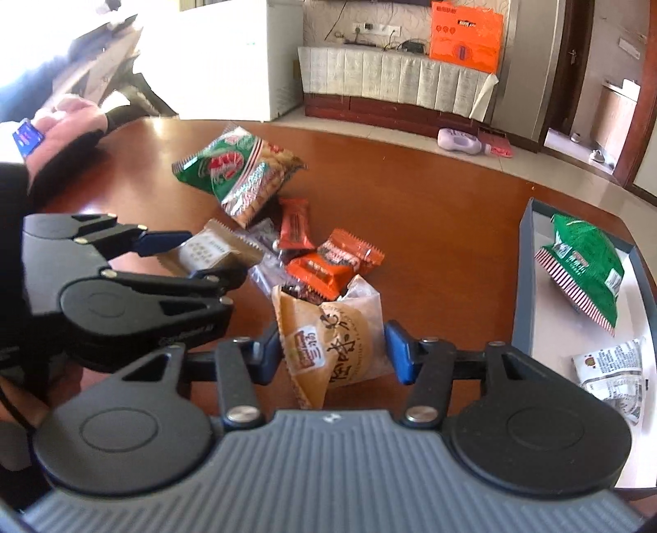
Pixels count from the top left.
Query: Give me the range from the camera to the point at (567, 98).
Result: About 90 in
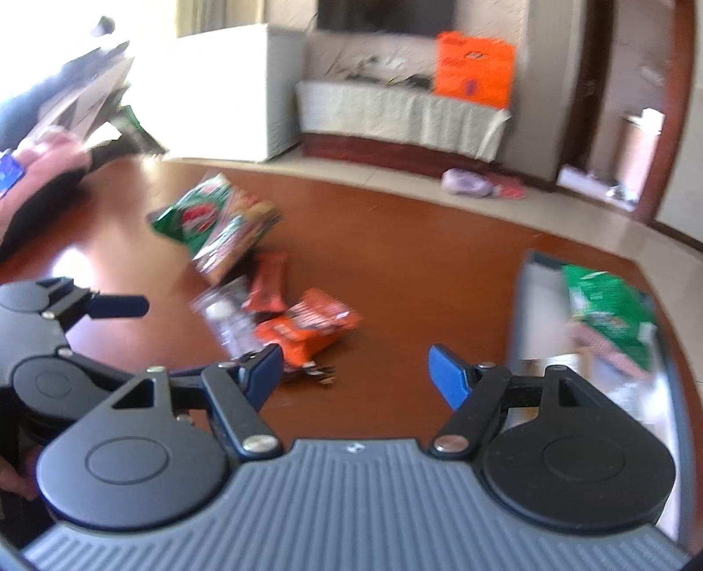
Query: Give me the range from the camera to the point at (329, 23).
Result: About 68 in
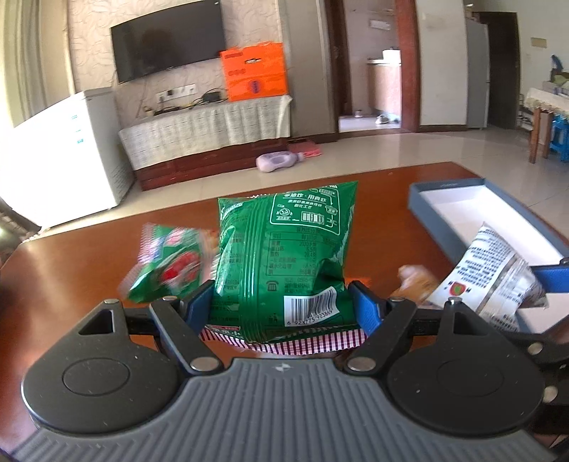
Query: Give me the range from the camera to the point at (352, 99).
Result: About 134 in
